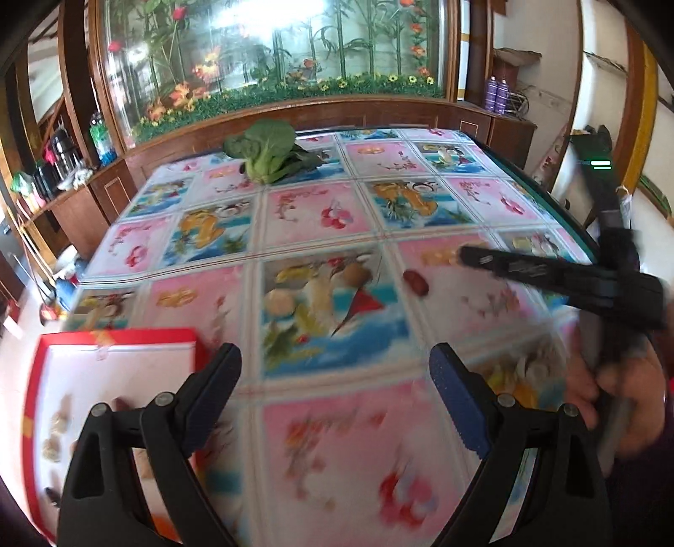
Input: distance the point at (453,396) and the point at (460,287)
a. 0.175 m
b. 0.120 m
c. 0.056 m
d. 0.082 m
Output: a
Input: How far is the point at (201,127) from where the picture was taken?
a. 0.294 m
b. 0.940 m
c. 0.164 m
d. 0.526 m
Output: b
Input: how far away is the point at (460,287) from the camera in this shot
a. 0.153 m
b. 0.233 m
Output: b
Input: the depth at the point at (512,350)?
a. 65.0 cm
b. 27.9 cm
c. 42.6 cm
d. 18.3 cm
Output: d
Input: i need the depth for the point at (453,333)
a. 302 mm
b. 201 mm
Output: b
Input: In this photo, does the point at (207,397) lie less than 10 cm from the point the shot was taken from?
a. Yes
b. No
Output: a
